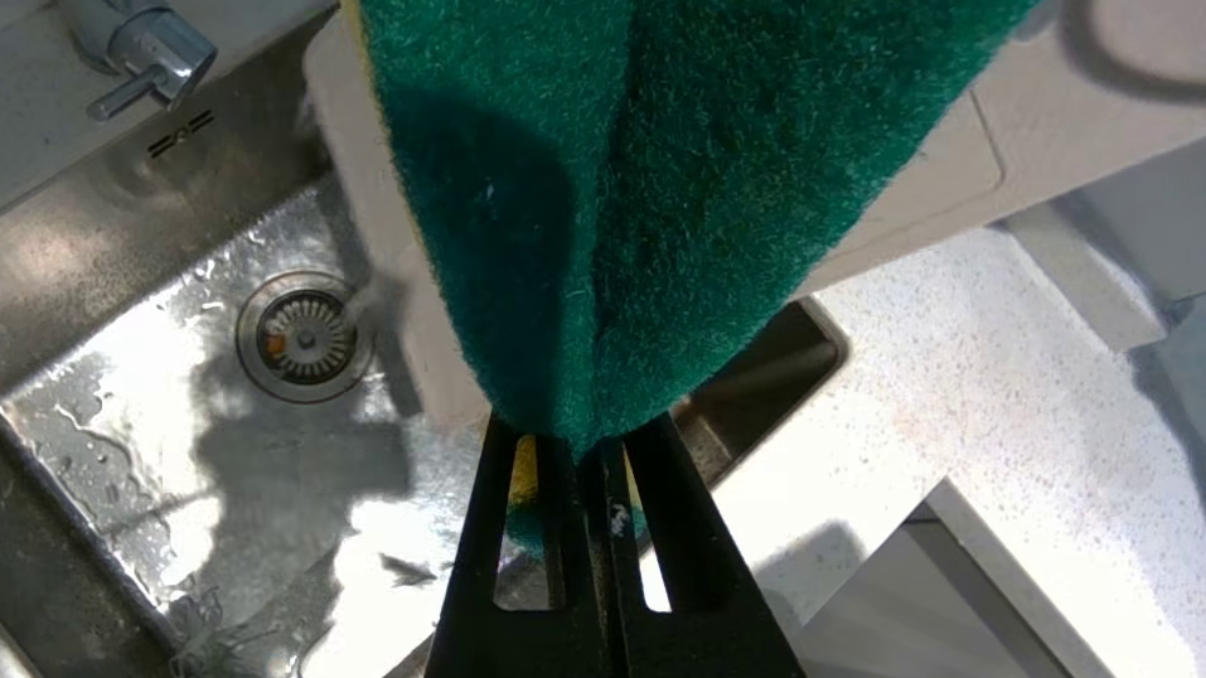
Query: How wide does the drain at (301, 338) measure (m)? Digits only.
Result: 0.104
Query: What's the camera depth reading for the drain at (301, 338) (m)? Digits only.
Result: 0.726
